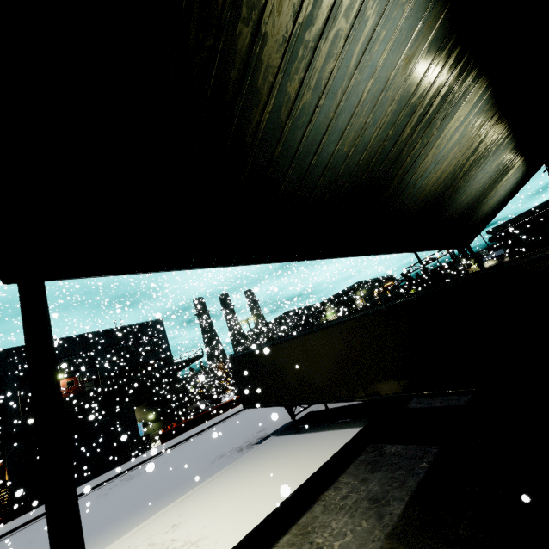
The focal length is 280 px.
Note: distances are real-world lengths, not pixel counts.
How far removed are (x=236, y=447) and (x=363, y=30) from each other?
17.3 meters

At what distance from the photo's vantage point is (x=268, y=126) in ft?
13.7

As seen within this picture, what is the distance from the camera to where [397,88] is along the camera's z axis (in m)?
5.24

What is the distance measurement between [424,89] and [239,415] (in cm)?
2832

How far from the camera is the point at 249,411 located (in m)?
26.5

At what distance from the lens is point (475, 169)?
10.5 meters

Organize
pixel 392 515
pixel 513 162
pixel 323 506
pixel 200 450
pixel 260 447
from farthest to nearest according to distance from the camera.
1. pixel 200 450
2. pixel 513 162
3. pixel 260 447
4. pixel 323 506
5. pixel 392 515

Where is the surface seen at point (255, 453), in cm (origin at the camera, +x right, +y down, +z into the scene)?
(-82, 745, 1142)

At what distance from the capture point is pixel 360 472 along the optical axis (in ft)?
25.3

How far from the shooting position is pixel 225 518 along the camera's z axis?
7061 mm

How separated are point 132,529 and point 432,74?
1473 centimetres

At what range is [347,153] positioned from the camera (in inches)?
222

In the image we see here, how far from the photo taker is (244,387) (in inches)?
560

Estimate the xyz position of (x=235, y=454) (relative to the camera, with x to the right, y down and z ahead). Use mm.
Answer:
(-1952, 8928, 13617)

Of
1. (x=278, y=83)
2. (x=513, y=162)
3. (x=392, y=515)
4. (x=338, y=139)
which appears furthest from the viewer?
(x=513, y=162)

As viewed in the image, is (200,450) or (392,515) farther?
(200,450)

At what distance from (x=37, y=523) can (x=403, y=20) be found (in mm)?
28060

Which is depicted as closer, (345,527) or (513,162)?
(345,527)

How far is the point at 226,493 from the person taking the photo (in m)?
8.60

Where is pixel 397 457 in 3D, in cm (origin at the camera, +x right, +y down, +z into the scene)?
(348, 520, 783)

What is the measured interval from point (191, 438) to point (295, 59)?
2806 centimetres

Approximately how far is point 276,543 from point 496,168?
1534 cm

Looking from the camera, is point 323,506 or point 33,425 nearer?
point 323,506
